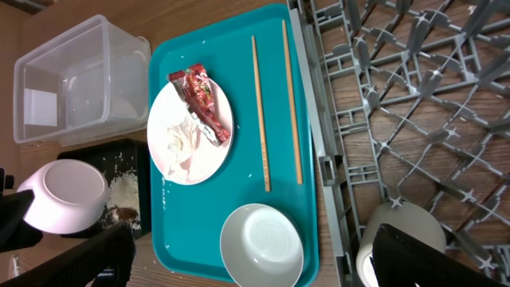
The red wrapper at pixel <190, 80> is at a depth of 0.41 m.
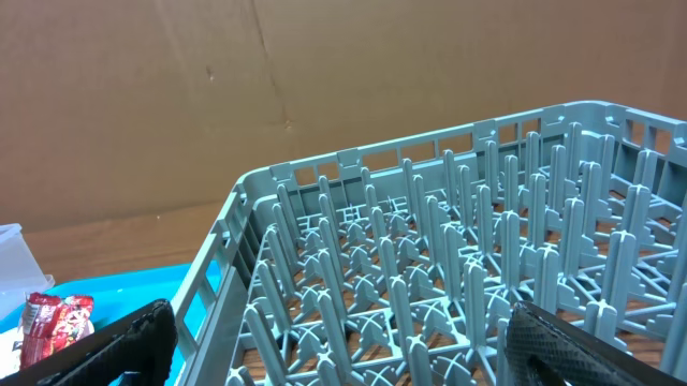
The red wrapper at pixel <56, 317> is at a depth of 0.36 m.
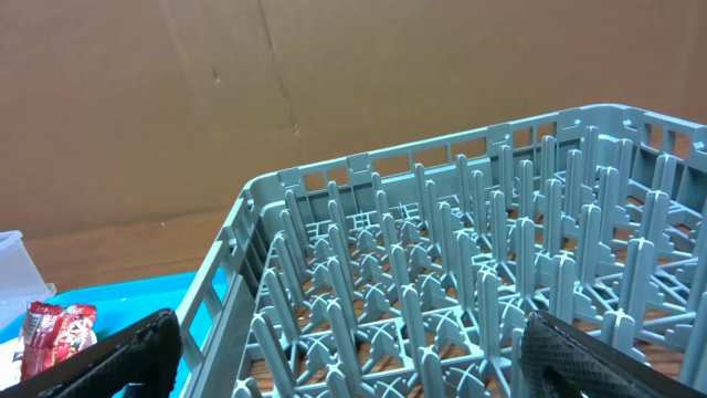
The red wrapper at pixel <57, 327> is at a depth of 0.36 m.
